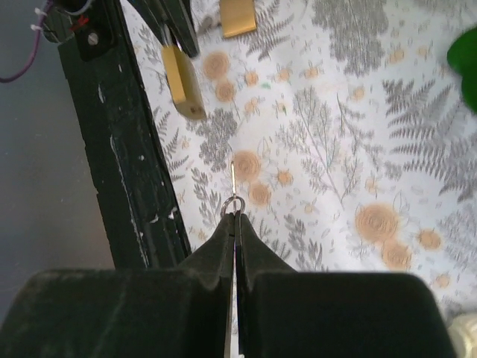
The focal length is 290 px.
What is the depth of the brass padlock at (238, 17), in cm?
38.4
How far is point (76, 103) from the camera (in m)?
0.477
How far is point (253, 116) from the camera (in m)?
0.383
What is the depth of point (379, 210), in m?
0.332
